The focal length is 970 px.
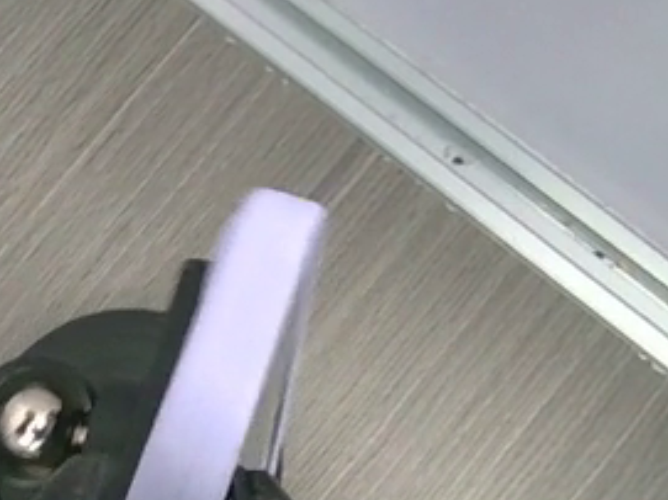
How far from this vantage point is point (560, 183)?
39.8 cm

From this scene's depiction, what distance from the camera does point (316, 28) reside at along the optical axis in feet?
1.343

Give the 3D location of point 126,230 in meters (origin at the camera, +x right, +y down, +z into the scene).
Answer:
(-0.080, -0.008, 0.372)

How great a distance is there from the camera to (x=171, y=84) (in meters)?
0.390

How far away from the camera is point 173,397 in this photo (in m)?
0.128

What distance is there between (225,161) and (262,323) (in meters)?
0.252

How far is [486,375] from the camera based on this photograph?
0.367 metres

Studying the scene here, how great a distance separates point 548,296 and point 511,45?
0.093 m

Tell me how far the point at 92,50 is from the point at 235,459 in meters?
0.301

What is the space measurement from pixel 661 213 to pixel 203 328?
0.961 ft

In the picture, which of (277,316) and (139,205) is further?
(139,205)

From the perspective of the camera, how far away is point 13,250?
14.44 inches

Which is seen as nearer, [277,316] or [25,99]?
[277,316]

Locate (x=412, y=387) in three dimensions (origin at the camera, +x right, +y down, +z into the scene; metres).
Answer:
(0.029, 0.052, 0.364)

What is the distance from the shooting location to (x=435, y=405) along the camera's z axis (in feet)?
1.190

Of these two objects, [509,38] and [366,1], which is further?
[366,1]

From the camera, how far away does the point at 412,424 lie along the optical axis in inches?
14.18

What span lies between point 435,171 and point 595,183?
2.46 inches

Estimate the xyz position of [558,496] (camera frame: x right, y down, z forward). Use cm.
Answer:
(8.1, 9.0, 35.7)

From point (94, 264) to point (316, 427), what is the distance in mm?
106

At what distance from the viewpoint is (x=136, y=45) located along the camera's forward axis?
0.394 metres

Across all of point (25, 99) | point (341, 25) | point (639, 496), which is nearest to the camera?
point (639, 496)

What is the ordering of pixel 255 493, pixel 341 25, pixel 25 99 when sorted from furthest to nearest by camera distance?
pixel 341 25 → pixel 25 99 → pixel 255 493
